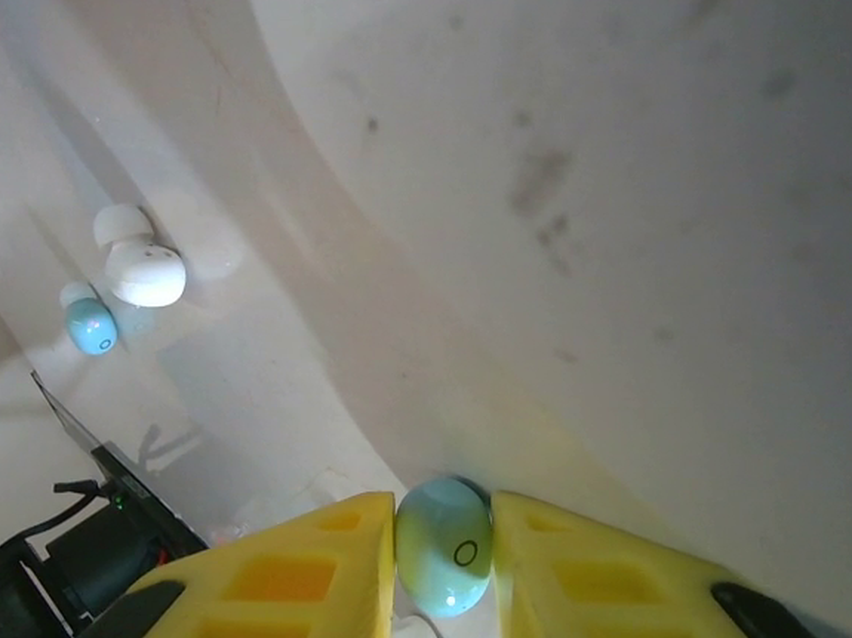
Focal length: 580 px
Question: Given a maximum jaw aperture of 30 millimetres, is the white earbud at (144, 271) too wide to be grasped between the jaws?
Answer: no

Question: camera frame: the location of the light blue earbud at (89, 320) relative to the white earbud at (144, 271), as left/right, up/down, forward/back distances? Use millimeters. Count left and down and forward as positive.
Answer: 62, 12, 81

